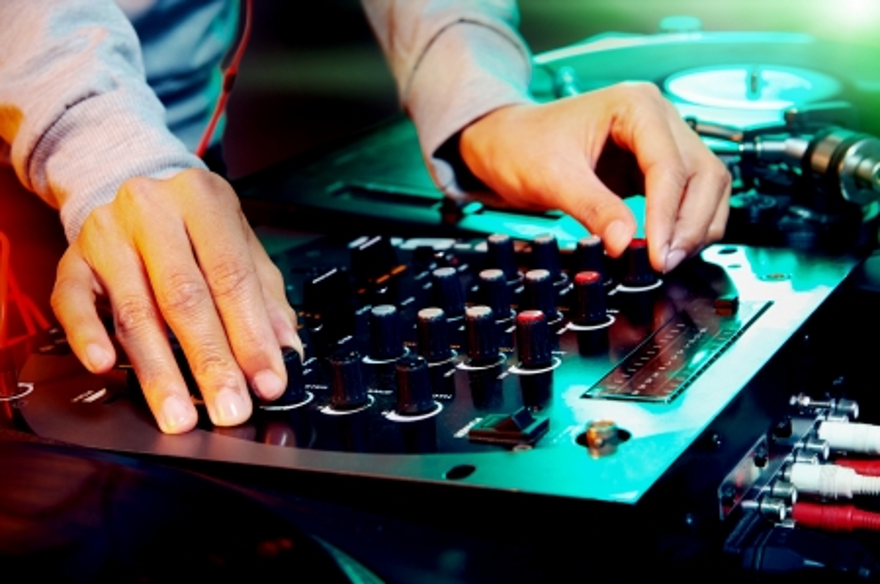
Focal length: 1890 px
[request] What's the distance to the black knob seen at [413, 387] from the camera position?
[reply] 705 mm.
[request] What's the camera depth reading for the spot at pixel [452, 69]?
[reply] 1021 mm.
[request] I want to know how far the spot at pixel [167, 479] is from the camera.
[reply] 627 mm.
[request] Estimate how far the spot at pixel [302, 243] lies from the black knob seen at [413, 387] in the physical scene.
[reply] 255 mm.
